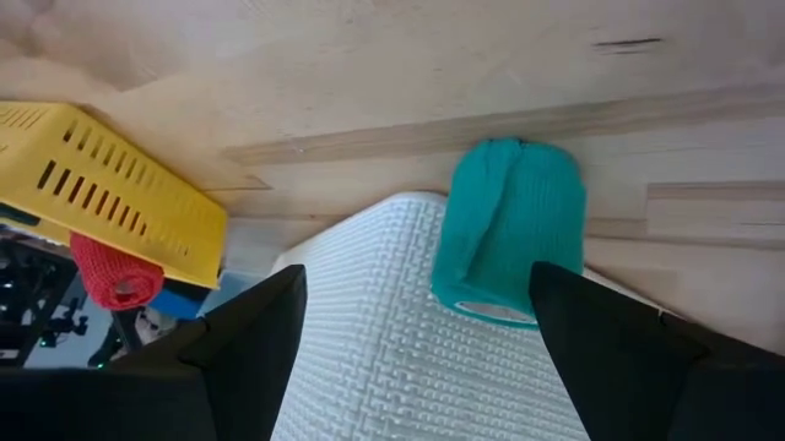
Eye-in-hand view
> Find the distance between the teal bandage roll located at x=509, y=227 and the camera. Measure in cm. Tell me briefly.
The teal bandage roll located at x=509, y=227 has a depth from the camera of 12 centimetres.
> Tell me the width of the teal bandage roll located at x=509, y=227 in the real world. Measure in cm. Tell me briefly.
For the teal bandage roll located at x=509, y=227, the width is 5 centimetres.
